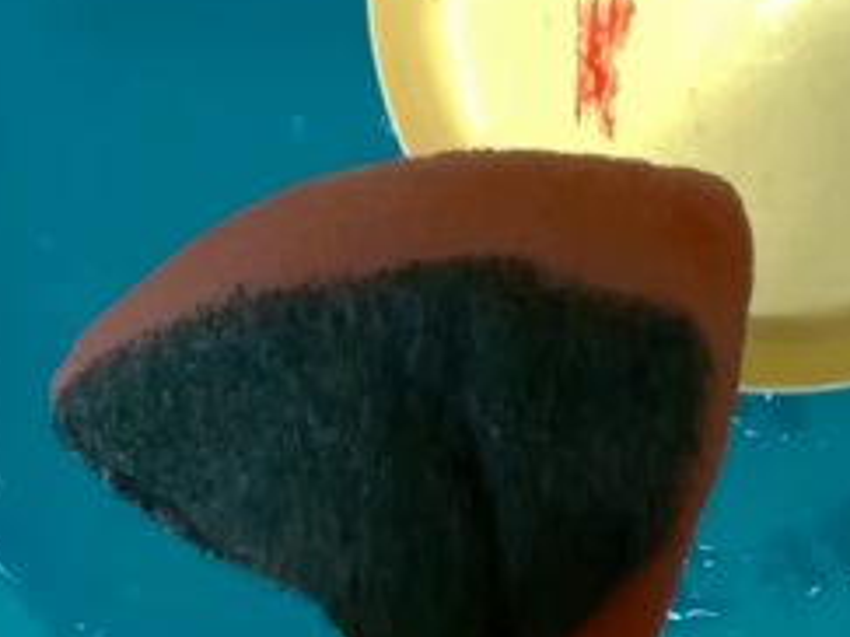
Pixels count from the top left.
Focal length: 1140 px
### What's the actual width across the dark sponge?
3.5 centimeters.

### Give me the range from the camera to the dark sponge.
8.3 centimeters.

